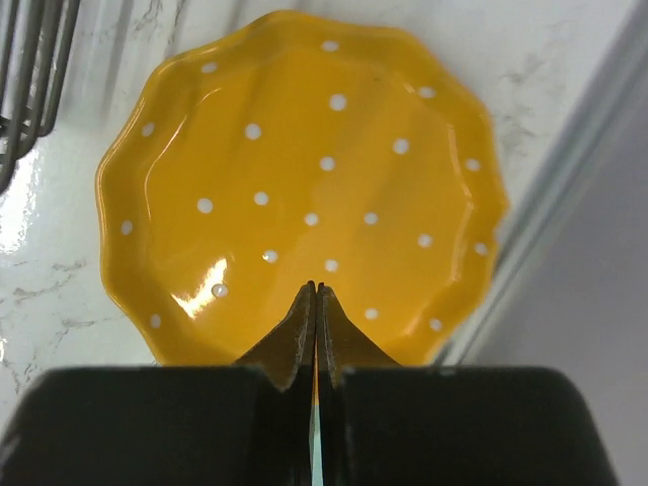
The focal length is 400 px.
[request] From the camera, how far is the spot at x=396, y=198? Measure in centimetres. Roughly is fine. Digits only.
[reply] 20
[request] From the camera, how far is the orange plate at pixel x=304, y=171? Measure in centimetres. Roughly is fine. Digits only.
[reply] 19
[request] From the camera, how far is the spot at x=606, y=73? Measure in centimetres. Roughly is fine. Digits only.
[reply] 22
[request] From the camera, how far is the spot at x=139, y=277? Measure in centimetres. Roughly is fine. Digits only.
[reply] 19
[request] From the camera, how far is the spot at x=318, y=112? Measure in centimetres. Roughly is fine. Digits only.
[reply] 18
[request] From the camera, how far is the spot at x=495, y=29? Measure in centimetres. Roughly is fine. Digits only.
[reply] 19
